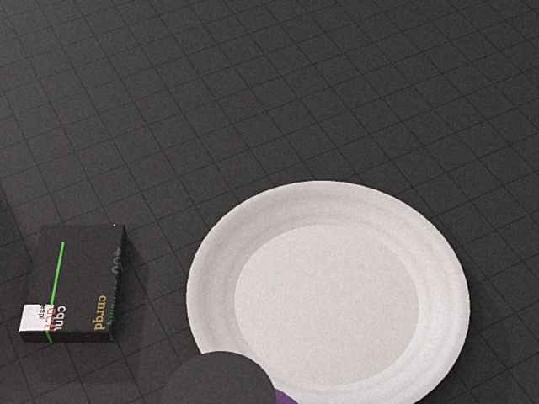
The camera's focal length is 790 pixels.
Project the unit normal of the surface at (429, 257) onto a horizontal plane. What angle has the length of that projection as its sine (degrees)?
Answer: 25
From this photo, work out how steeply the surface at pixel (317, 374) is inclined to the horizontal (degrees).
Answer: 0
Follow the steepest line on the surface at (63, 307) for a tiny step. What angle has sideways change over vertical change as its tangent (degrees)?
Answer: 90
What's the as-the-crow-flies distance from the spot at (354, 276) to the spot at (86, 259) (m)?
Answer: 0.145
